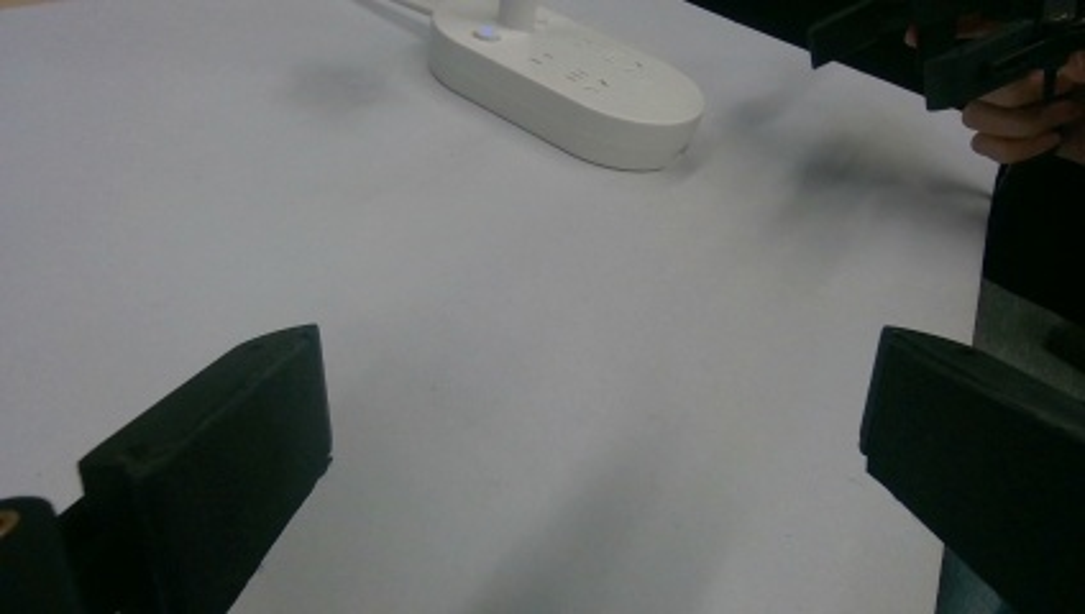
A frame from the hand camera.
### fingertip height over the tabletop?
About 7.6 cm.

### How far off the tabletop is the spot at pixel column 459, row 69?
About 1.6 cm.

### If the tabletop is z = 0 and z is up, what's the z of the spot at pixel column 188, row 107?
About 0.0 cm.

